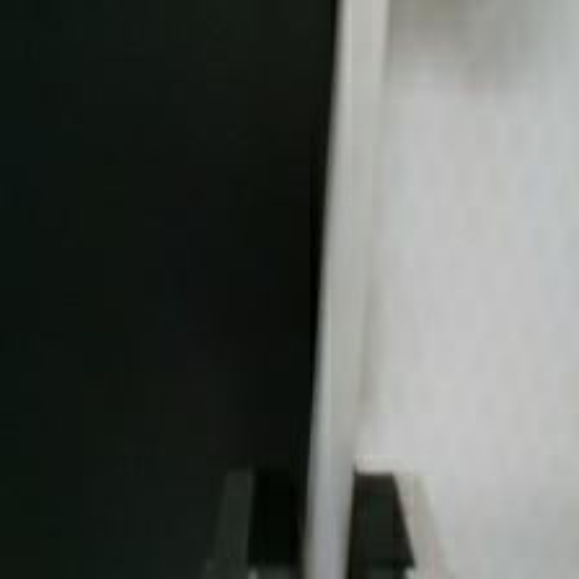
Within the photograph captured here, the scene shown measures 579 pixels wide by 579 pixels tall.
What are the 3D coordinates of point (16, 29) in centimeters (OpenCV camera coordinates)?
(-6.4, -3.3, 9.4)

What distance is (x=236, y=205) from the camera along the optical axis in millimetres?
95

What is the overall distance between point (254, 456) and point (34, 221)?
2.43 inches

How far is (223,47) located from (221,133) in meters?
0.01

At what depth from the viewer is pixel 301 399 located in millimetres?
102

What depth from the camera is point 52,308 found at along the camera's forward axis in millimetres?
100

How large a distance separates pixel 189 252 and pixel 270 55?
0.104 ft

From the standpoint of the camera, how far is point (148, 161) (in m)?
0.10

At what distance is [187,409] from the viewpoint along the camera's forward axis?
0.10 meters

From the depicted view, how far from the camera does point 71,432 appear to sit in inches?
4.07

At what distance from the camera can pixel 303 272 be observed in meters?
0.10

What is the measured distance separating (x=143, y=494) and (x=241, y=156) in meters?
0.05

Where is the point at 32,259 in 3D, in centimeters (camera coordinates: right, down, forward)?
(-6.3, -0.3, 9.9)

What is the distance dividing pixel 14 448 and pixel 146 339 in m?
0.04

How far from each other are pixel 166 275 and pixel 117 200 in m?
0.01

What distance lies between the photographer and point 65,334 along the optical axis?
0.10m

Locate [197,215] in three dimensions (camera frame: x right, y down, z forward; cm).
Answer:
(-2.3, -0.9, 9.6)

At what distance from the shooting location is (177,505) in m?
0.10
